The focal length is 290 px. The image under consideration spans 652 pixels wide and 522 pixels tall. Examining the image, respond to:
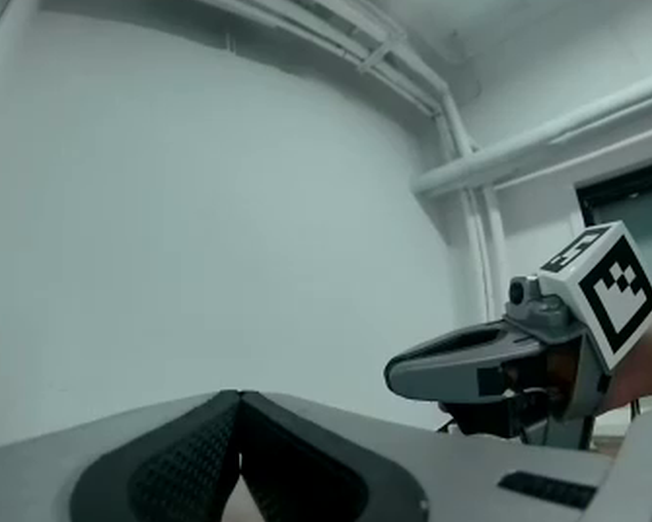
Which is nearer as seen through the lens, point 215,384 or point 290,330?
point 215,384

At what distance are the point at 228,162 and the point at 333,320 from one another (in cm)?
96.5

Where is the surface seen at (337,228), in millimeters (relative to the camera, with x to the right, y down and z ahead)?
(70, -183, 1709)

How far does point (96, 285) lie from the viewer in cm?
82.5

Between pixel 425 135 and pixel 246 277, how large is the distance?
89.53 inches

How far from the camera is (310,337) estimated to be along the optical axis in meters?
1.446

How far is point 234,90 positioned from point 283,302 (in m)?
1.162

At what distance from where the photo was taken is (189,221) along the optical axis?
1.115m

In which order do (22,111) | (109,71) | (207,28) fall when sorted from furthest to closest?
(207,28)
(109,71)
(22,111)

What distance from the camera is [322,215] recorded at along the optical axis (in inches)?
64.79

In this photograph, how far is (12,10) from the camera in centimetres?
47.3

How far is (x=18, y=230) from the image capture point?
64.6cm

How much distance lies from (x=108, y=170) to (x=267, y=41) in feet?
4.729

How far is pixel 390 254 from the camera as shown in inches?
79.23

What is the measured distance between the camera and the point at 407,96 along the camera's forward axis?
7.286ft

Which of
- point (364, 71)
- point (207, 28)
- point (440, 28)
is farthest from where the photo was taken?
point (440, 28)

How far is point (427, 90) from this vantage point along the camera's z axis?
7.416 ft

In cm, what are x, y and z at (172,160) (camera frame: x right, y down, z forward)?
(-64.4, -44.2, 110.0)

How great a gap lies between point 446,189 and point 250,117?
1.634 m

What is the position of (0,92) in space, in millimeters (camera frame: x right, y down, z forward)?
(-1228, -692, 589)

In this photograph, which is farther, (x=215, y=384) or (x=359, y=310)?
(x=359, y=310)

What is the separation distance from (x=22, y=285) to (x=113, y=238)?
37.7cm
